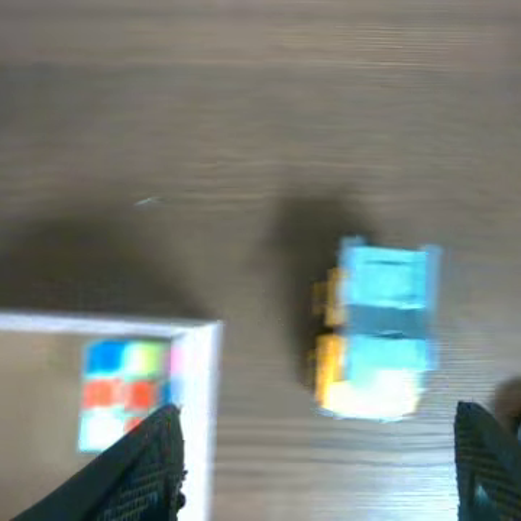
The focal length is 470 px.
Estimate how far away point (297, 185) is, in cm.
32.2
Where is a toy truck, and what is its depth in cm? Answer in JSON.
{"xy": [372, 356], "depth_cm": 24.4}
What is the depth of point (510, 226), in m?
0.328
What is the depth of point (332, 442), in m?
0.306
